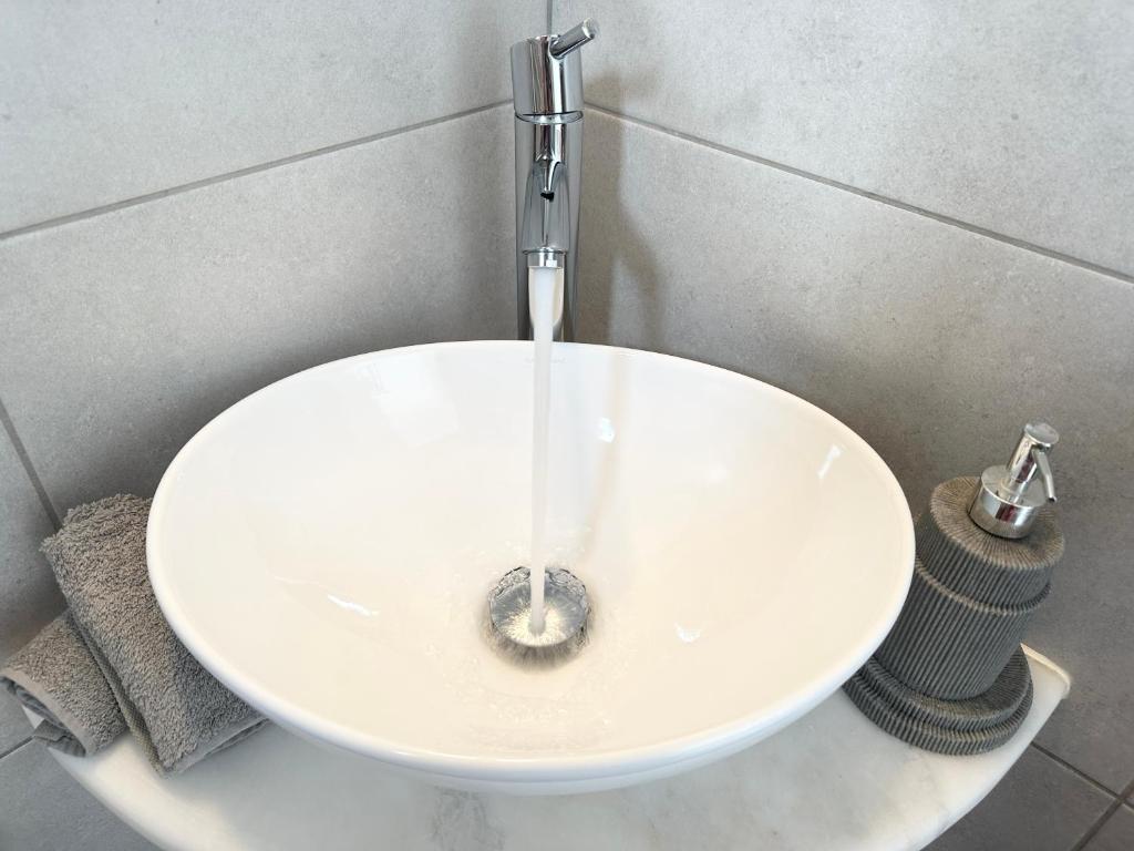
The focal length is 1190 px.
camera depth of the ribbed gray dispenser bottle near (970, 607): 60 centimeters.
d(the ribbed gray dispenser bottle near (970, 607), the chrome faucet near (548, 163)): 33 centimeters.
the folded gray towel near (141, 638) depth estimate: 61 centimeters.
